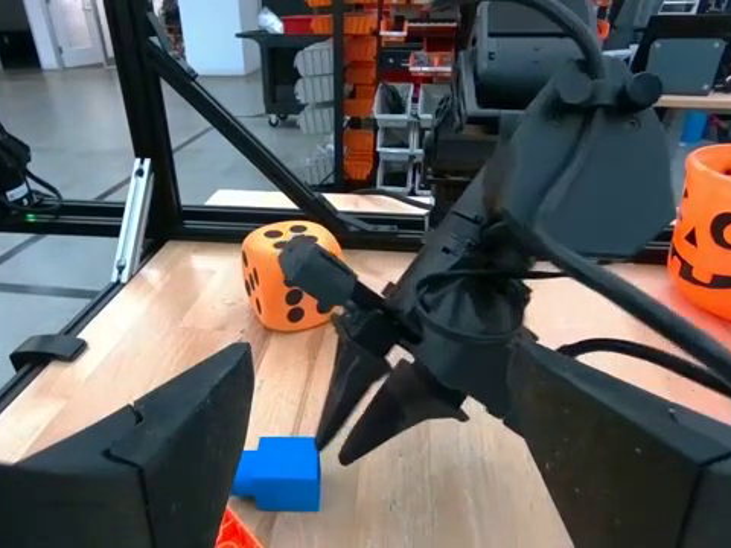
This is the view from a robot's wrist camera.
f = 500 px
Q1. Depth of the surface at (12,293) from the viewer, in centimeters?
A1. 200.1 centimeters

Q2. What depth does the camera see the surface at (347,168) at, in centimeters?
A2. 258.1 centimeters

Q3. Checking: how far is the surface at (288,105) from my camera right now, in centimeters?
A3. 353.6 centimeters

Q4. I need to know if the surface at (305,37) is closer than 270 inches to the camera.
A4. Yes

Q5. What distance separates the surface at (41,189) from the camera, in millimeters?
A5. 660 millimeters

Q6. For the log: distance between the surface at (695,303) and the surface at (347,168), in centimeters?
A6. 221.9 centimeters

